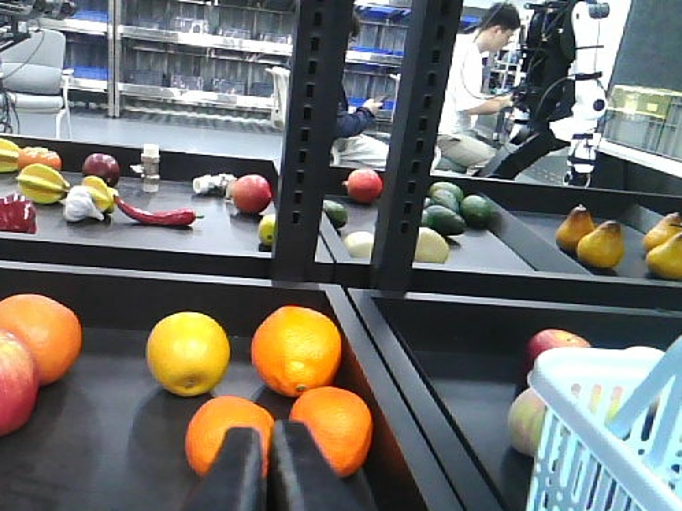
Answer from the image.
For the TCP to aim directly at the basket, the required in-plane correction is 0.214 metres right and 0.179 metres down.
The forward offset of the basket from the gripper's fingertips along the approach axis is 0.225 metres.
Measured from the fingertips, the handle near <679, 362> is 0.321 metres away.
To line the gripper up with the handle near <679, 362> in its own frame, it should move 0.221 metres right and 0.089 metres down.
